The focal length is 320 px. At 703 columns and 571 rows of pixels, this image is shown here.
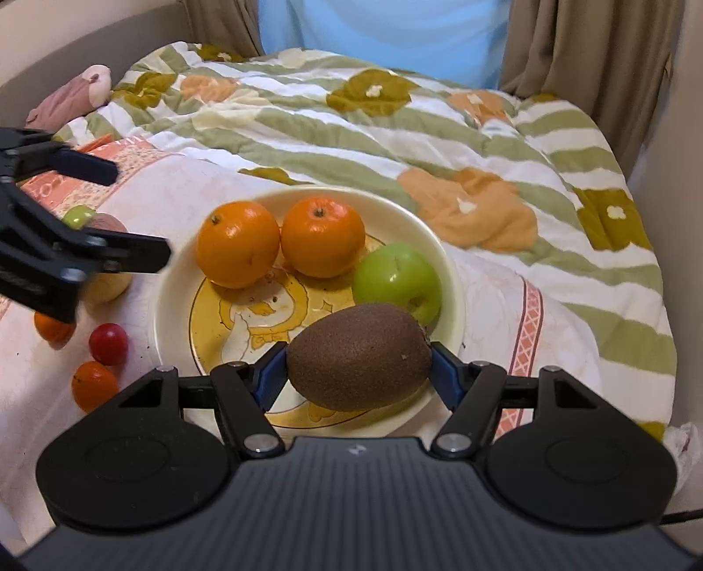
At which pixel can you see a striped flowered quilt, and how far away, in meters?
[395, 131], 0.706 meters

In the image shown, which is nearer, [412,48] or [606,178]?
[606,178]

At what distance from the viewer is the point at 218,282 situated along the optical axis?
0.679ft

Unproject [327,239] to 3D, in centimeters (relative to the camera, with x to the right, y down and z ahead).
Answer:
(-1.8, -2.0, 20.9)

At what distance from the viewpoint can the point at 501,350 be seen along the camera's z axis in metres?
0.205

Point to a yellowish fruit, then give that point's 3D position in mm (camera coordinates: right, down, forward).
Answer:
(105,288), at (-194, 14, 199)

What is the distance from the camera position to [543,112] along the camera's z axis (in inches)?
31.18

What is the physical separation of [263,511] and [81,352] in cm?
25.8

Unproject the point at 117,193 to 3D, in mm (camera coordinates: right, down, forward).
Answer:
(-292, -93, 316)

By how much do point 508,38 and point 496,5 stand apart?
0.236 m

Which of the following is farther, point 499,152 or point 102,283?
point 499,152

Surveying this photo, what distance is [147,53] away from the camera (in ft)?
3.337

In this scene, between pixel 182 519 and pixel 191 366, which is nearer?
pixel 182 519

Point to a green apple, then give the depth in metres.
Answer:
(397, 276), 0.182 metres

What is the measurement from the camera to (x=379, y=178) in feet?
1.990

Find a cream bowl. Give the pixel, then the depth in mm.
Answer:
(452, 281), 199 mm

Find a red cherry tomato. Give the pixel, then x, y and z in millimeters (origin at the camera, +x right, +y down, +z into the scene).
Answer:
(108, 343), at (-170, 50, 175)

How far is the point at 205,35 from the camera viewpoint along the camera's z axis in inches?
48.71

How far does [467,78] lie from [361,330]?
4.625ft

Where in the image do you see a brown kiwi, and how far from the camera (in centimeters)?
[360, 356], 11.8 centimeters

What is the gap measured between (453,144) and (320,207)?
55.4 cm

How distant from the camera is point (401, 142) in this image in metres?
0.688

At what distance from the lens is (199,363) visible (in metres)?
0.189
